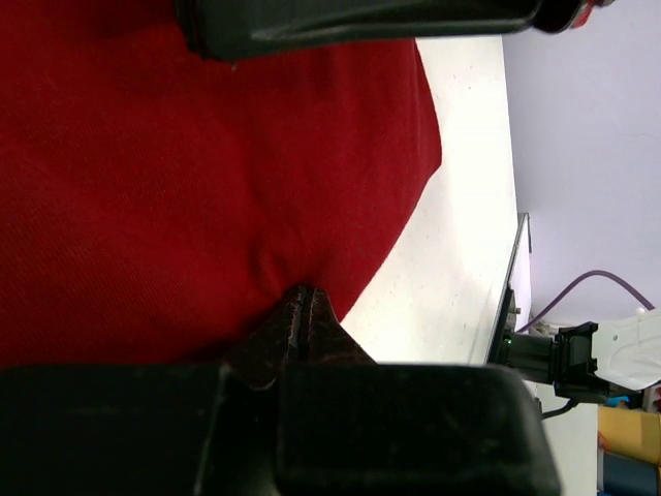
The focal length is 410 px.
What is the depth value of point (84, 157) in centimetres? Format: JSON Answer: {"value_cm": 8.0}
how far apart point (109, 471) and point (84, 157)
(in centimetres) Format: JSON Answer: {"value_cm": 7.0}
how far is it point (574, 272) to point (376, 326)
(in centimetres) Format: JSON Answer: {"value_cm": 69.2}
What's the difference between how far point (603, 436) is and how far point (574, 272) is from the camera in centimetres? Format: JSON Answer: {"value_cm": 153.1}
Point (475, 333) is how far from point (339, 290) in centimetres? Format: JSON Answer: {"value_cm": 33.6}
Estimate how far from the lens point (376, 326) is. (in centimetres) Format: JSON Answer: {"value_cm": 23.8}
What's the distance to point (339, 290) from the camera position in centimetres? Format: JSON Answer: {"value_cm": 16.2}
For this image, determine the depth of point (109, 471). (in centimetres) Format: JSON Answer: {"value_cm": 3.0}
